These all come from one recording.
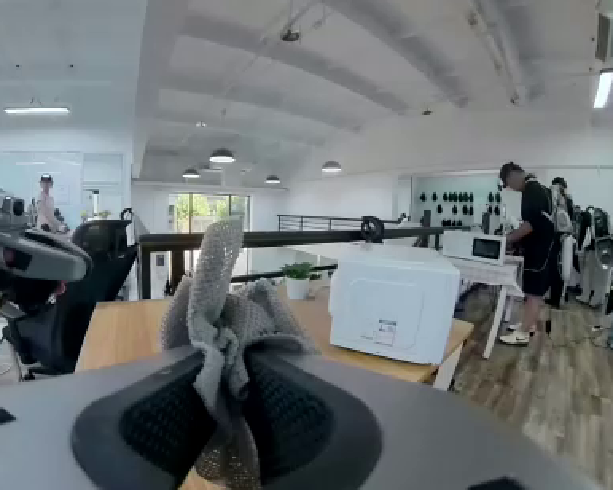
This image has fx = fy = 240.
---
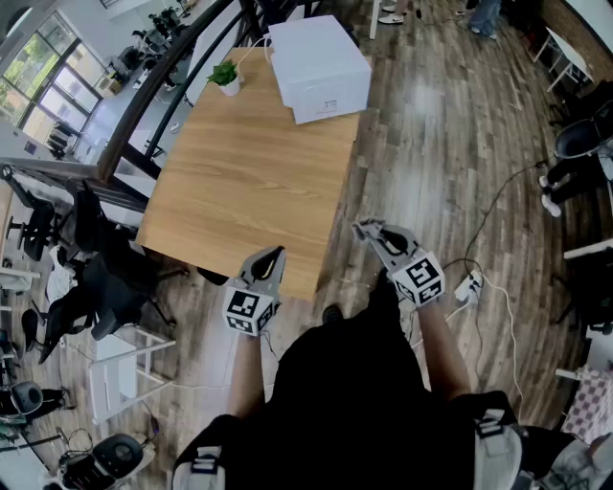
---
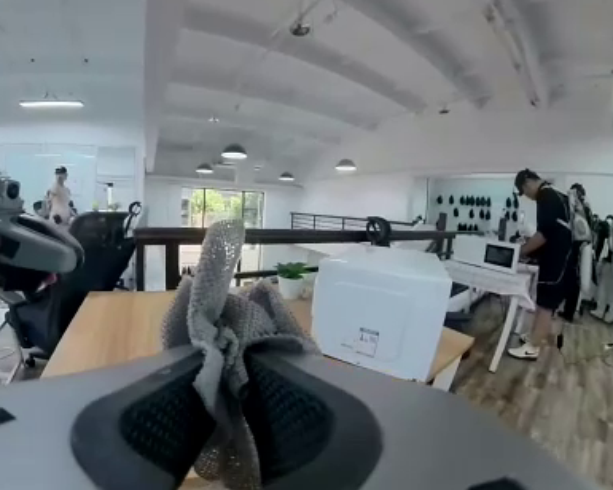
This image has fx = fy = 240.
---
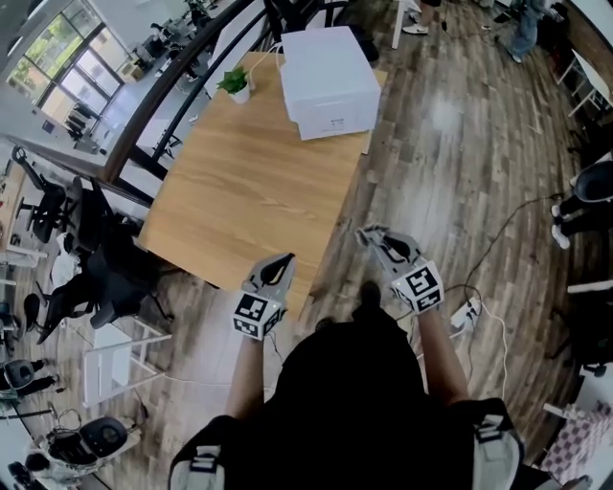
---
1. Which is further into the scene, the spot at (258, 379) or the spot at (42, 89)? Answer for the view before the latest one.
spot at (42, 89)
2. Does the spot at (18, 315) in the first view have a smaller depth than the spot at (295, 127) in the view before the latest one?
Yes.
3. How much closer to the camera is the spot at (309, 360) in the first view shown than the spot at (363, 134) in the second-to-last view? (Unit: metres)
6.21
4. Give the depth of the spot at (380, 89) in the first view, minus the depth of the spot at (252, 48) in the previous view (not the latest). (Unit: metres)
1.43
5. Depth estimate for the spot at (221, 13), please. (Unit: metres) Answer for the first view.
2.25
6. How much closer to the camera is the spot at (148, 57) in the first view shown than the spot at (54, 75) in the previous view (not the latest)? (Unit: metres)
1.17
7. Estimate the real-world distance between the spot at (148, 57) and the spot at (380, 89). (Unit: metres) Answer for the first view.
4.66
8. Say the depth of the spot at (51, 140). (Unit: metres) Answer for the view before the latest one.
2.92
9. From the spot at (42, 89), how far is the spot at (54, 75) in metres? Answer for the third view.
0.56
